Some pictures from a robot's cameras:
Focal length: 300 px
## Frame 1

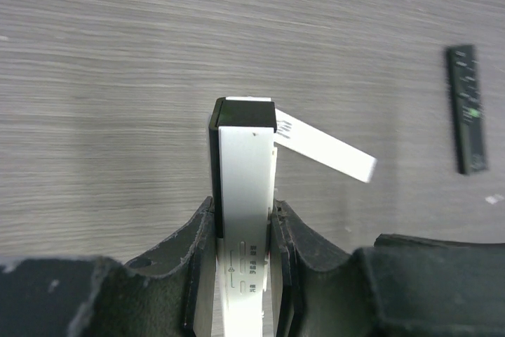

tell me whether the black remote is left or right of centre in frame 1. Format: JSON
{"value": "right"}
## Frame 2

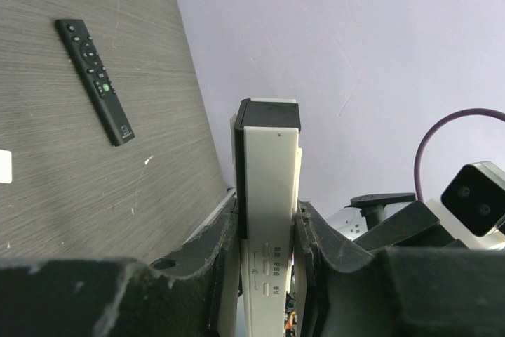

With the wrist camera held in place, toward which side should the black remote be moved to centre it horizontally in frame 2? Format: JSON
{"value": "right"}
